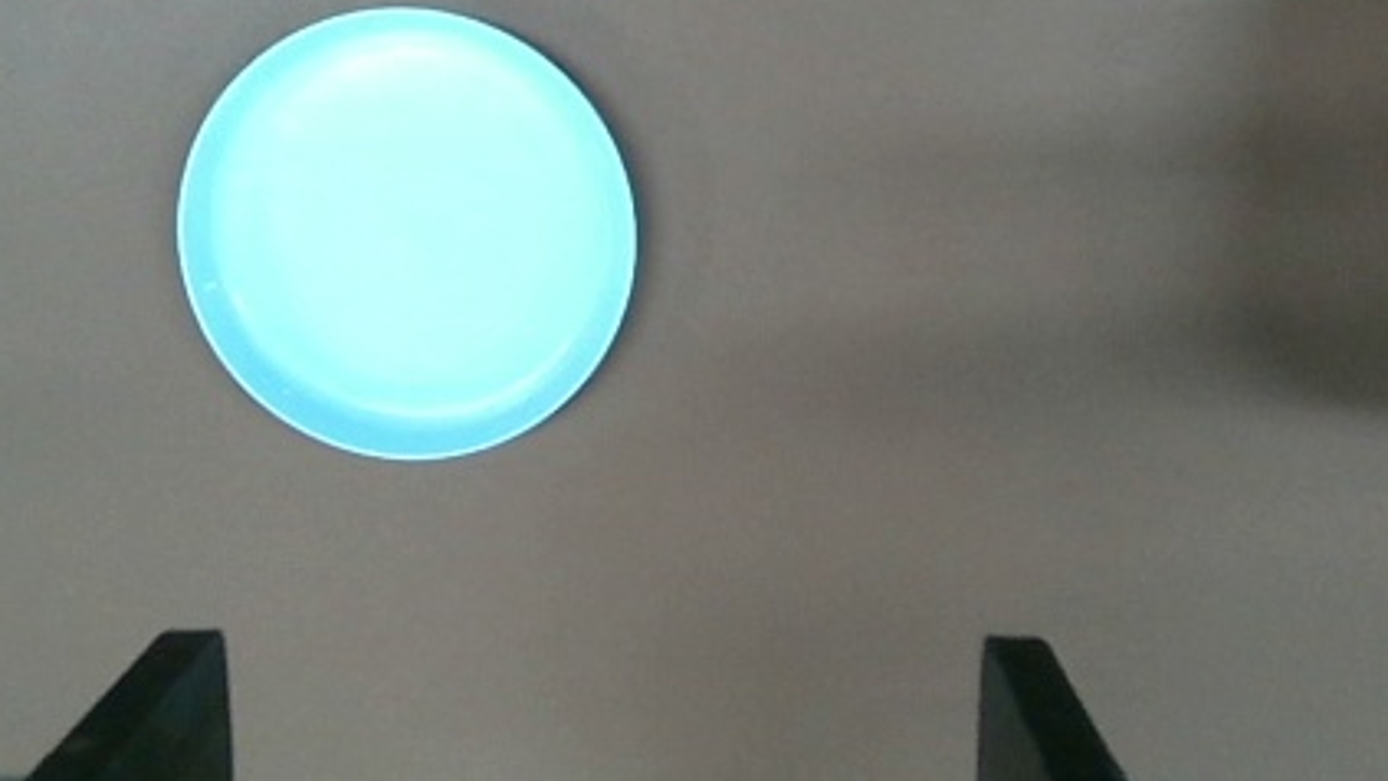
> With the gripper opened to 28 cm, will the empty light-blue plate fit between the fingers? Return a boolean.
true
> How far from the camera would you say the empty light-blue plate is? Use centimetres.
approximately 52.8 cm
